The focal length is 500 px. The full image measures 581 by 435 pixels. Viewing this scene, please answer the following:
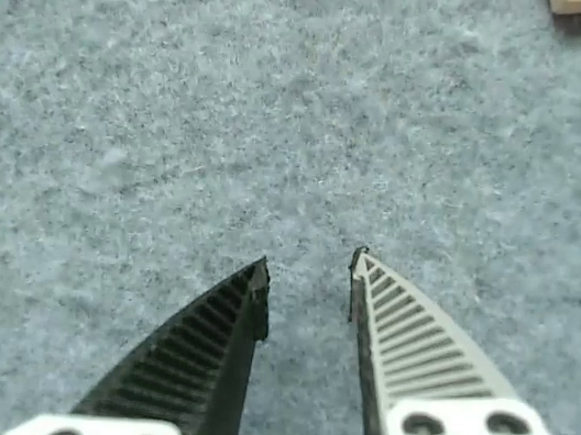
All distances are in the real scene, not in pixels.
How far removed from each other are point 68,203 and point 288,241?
0.064 meters

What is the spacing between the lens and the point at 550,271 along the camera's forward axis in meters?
0.125

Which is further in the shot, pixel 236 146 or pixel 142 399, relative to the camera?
pixel 236 146

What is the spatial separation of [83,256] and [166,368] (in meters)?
0.062

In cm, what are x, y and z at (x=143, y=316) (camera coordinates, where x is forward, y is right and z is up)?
(13.8, -4.0, -2.7)

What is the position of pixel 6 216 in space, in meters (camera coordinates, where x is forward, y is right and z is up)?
(0.144, -0.082, 0.000)

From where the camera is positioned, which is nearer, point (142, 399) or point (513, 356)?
point (142, 399)

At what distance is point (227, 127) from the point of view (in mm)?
136

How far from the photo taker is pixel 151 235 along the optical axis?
13.8cm

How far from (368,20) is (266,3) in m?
0.028

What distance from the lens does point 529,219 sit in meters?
0.126

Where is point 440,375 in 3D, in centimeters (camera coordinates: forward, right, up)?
(8.8, 2.6, -2.8)

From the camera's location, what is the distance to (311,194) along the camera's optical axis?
0.436 ft

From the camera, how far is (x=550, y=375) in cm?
12.4

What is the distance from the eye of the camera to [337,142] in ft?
0.434

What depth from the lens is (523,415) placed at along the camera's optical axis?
0.076m

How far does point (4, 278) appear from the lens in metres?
0.144

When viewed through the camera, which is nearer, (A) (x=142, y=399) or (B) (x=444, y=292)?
(A) (x=142, y=399)

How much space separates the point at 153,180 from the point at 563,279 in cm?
11.0

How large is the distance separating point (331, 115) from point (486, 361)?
0.072 m

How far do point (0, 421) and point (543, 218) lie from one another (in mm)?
157
